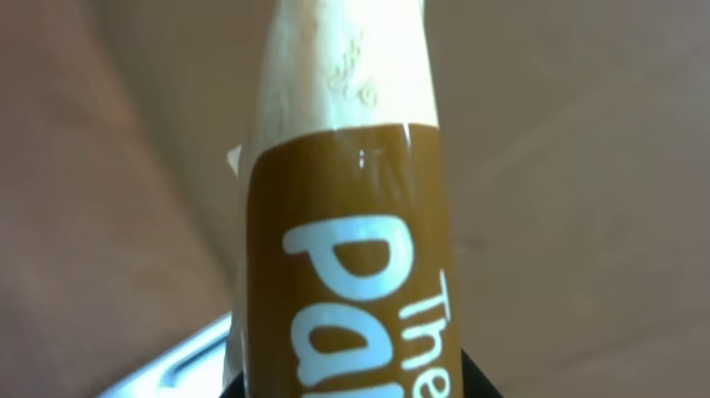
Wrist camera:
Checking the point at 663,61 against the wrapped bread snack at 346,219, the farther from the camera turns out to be the point at 663,61.
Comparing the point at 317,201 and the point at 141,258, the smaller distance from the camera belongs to the point at 317,201.
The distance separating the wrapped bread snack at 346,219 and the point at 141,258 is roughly 395 mm.
